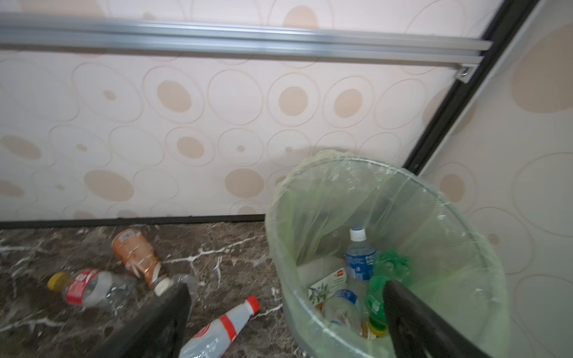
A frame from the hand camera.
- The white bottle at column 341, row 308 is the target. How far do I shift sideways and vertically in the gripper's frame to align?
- You'd move 3.6 in right and 9.1 in down.
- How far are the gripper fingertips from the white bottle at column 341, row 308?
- About 11.1 in from the white bottle at column 341, row 308.
